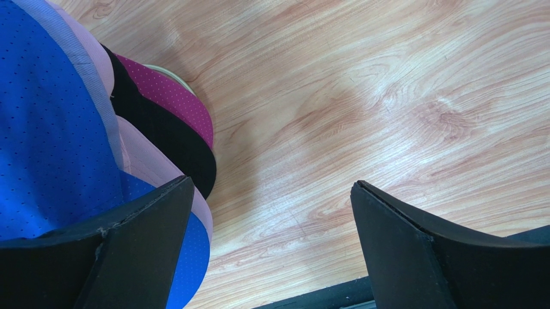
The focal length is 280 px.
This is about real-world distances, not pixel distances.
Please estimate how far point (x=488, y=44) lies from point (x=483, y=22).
Looks like 1.8 cm.
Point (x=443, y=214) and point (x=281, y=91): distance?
Roughly 18.3 cm.
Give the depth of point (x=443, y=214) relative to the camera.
24.4 cm or so.
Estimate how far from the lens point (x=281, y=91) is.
The camera is 25.9 cm from point (x=281, y=91).
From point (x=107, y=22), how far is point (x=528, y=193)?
~42.6 cm
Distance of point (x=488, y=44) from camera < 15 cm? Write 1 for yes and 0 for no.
0
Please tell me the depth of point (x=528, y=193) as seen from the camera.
It's 22.6 cm away.
